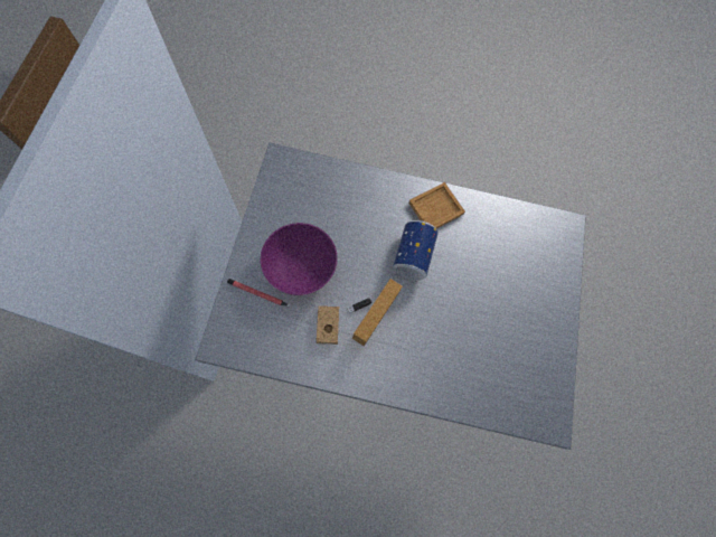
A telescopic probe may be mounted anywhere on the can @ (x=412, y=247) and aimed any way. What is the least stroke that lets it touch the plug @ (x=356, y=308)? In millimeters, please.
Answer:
77
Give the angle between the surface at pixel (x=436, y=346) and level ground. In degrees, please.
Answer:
0
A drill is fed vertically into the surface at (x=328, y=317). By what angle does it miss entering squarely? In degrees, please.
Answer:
0
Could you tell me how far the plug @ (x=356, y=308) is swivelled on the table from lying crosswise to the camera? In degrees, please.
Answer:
25
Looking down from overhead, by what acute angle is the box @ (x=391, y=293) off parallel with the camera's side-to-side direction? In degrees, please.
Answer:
57
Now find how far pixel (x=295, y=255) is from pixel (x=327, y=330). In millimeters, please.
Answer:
178
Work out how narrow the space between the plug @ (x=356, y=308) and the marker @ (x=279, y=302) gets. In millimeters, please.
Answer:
120
